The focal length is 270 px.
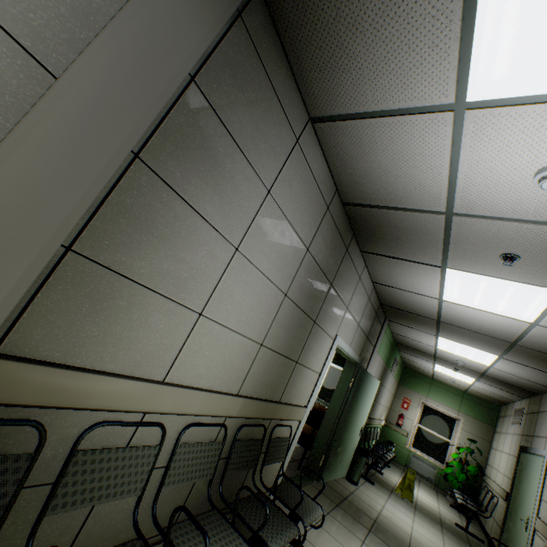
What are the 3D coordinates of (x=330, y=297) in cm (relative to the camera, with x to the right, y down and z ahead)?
(69, 29, 330)

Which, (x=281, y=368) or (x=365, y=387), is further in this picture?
(x=365, y=387)

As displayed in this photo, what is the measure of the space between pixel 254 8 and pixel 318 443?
5552mm

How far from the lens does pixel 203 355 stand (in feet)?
6.04

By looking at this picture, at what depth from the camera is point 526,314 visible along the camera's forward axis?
3195 millimetres

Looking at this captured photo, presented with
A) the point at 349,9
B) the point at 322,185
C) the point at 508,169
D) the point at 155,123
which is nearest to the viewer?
the point at 155,123

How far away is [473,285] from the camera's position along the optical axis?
125 inches

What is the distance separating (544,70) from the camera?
1258 millimetres

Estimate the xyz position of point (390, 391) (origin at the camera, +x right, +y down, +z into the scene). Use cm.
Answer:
(399, 405, 936)

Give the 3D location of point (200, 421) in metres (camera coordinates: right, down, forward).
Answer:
(-0.53, 1.07, 1.98)

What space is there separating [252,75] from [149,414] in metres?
2.08

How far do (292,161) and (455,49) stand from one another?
3.57ft

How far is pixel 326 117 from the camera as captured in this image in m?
2.04

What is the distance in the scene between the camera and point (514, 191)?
1873 mm

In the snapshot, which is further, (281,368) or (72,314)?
(281,368)

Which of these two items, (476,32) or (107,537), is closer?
(476,32)

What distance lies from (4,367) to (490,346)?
19.6ft

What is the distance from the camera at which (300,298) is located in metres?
2.72

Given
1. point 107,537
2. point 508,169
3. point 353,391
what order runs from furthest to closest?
point 353,391
point 508,169
point 107,537

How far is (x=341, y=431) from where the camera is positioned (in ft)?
16.0

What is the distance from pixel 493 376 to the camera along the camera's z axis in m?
6.20

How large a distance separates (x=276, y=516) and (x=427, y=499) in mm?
7499

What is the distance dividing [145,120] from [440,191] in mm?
2115
